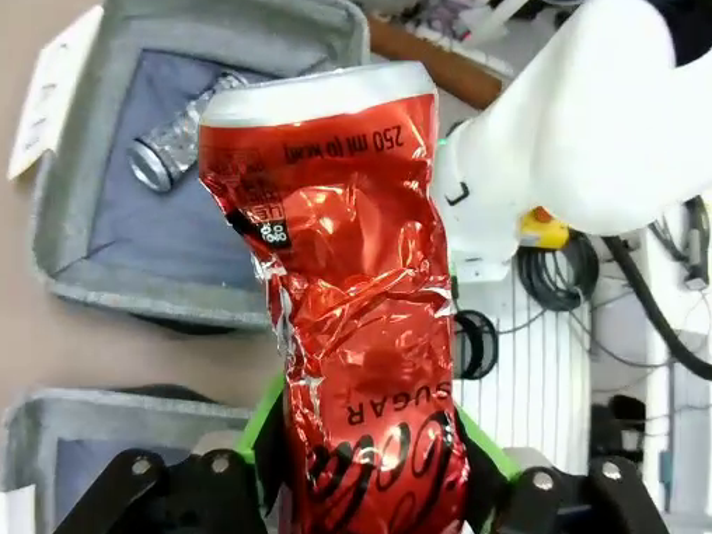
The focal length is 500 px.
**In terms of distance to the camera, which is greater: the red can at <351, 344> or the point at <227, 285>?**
The more distant is the point at <227, 285>.

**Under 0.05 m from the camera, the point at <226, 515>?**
no

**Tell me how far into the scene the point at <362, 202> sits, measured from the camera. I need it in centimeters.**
Roughly 11 cm from the viewpoint.

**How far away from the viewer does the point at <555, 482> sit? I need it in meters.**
Maybe 0.10 m.

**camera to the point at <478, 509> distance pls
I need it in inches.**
It's roughly 4 in from the lens.

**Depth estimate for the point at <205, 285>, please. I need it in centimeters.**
Maybe 37 cm.

